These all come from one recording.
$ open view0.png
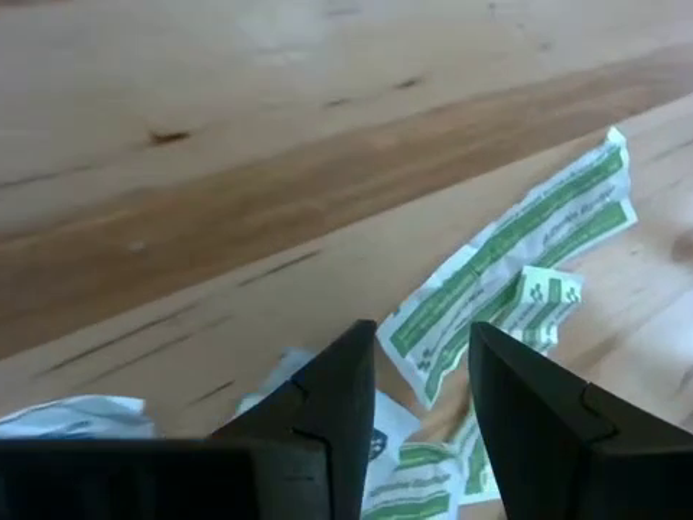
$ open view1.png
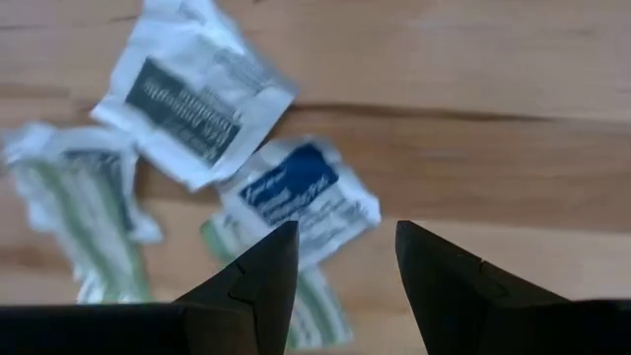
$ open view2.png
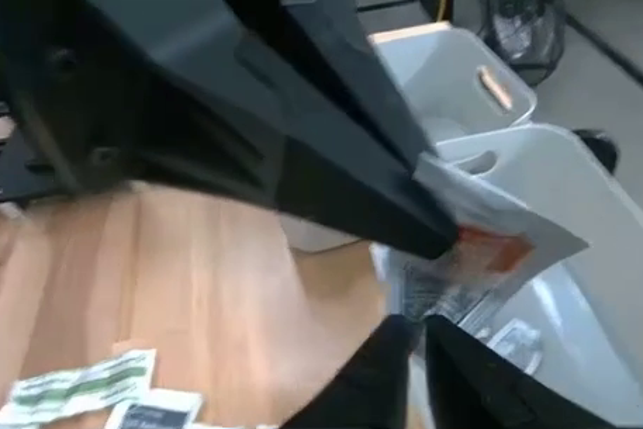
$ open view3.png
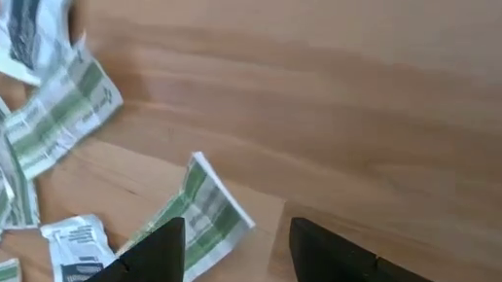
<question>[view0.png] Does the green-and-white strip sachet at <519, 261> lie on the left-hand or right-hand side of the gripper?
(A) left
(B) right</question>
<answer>B</answer>
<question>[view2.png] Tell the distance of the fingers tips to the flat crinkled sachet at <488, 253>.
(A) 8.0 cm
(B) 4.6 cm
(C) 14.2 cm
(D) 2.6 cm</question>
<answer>D</answer>
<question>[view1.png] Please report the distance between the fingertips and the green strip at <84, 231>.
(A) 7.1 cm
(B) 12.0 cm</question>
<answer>B</answer>
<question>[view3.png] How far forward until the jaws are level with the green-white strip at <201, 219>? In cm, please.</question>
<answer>1.9 cm</answer>
